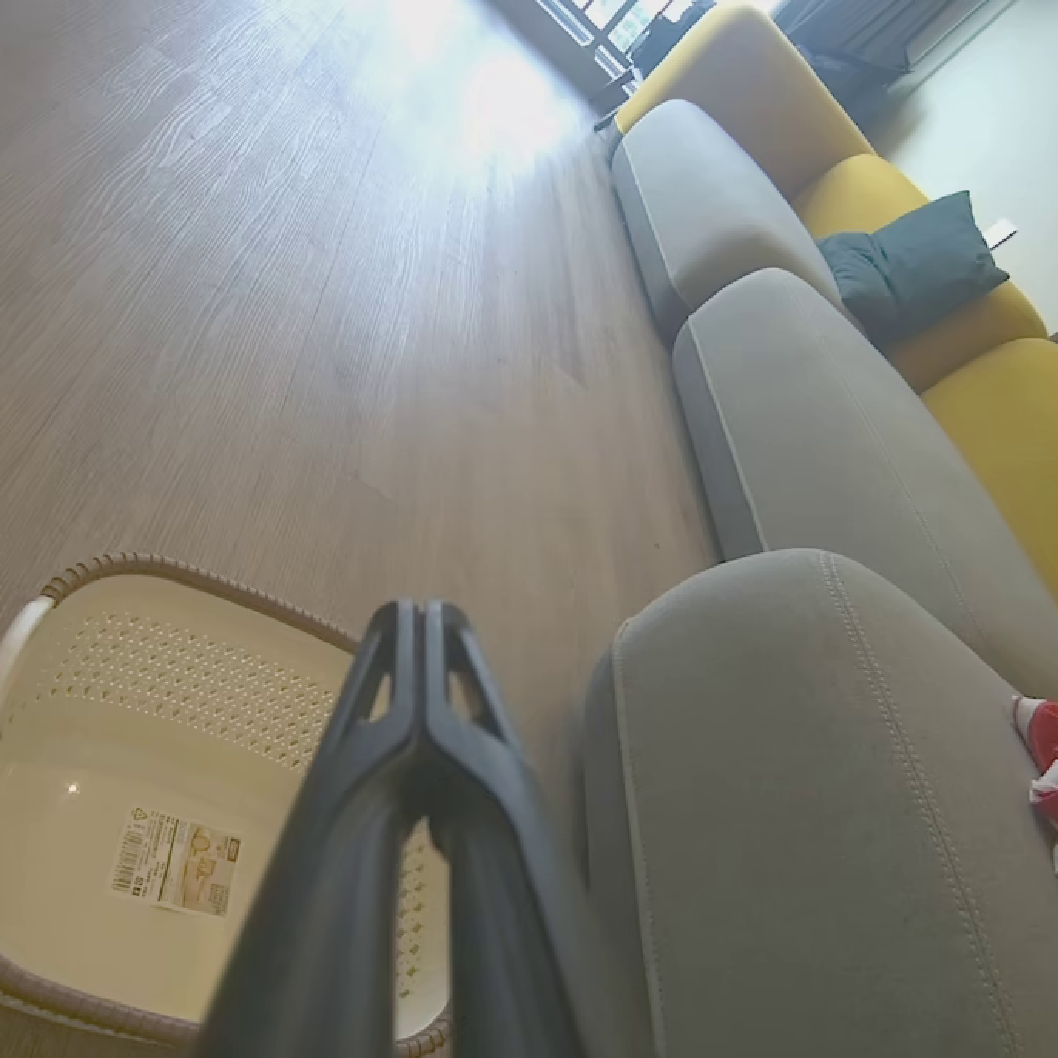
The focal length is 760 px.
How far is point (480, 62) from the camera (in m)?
2.34
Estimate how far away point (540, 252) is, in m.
1.70
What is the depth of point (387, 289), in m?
1.13
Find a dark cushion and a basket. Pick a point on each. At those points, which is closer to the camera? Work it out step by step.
Dark cushion: pixel (915, 267), depth ≈ 186.7 cm
Basket: pixel (147, 714), depth ≈ 52.1 cm
Comparison: 52.1 < 186.7
Closer: basket
